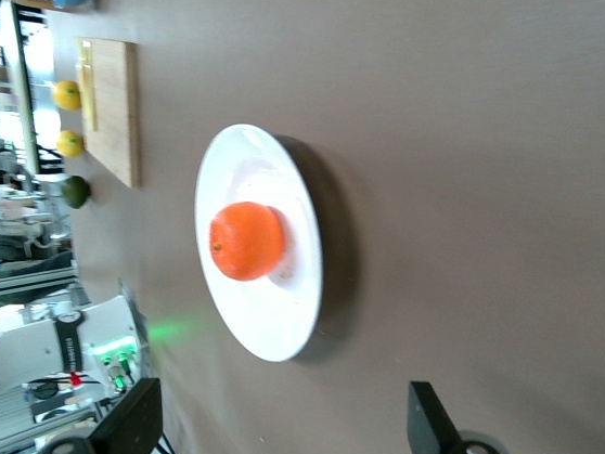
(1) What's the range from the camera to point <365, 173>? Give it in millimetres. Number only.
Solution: 312
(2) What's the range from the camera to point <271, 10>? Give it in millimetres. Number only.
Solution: 377
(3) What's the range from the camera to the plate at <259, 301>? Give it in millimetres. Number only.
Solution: 442
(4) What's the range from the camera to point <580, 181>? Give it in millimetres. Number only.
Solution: 199
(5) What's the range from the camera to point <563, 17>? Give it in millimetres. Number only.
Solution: 196
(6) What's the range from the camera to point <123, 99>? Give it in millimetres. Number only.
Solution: 710
